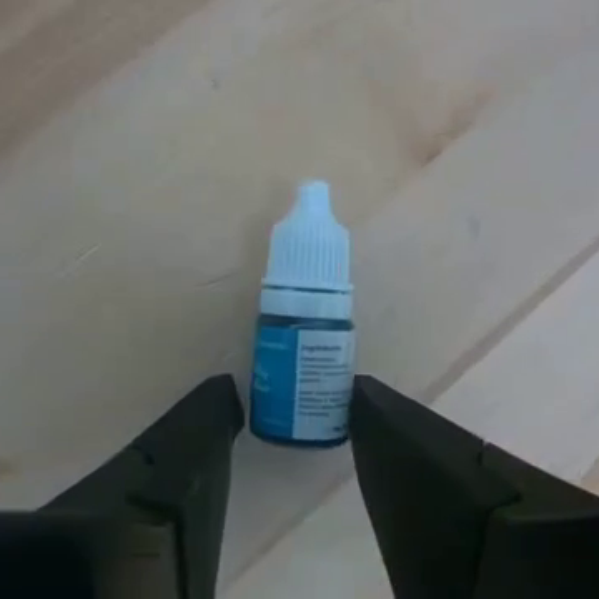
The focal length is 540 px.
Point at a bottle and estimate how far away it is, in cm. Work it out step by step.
Pixel: (303, 348)
Opposite edges: (296, 444), (320, 182)
Size in pixels = √((320 − 296)² + (444 − 182)²) = 263 px
Physical size ≈ 4.9 cm
Distance = focal length × physical size / size in pixels = 540 × 4.9 / 263 = 10.1 cm
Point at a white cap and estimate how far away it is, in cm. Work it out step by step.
Pixel: (306, 292)
Opposite edges: (270, 249), (348, 249)
Size in pixels = 348 − 270 = 78 px
Physical size ≈ 1.4 cm
Distance = focal length × physical size / size in pixels = 540 × 1.4 / 78 = 9.7 cm
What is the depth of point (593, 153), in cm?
12.1
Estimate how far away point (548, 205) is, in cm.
12.0
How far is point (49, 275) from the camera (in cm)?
9.6
